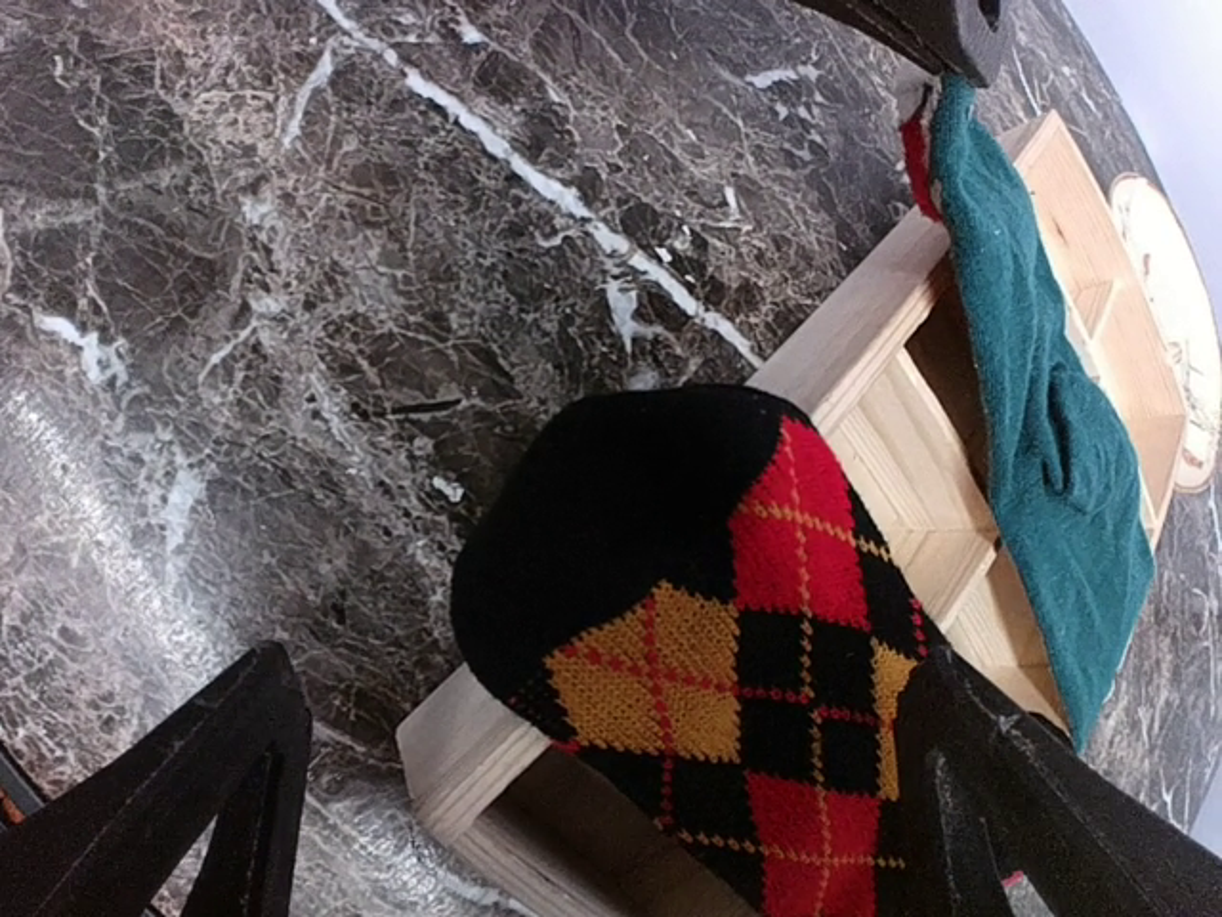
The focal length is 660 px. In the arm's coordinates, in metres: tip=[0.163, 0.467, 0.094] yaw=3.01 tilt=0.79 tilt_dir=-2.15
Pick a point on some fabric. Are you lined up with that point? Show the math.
Fabric: pixel (684, 600)
Spot straight below the gripper: (545, 659)
Gap right in the picture ≈ 0.023 m
Gap up in the picture ≈ 0.008 m
Picture right, in the arm's axes = (cos(yaw), sin(yaw)) = (cos(3.01), sin(3.01)) = (-0.991, 0.131)
Picture up, in the arm's axes = (-sin(yaw), cos(yaw)) = (-0.131, -0.991)
Move = gap right × picture right + gap up × picture up = 0.023 × (-0.991, 0.131) + 0.008 × (-0.131, -0.991) = (-0.024, -0.005) m
Goal = tip + move = (0.163, 0.467) + (-0.024, -0.005) = (0.139, 0.462) m
Length of the move = √((-0.024)² + (-0.005)²) = 0.025 m
Lined up (within 0.02 m)? 0.025 ≥ 0.02, so no
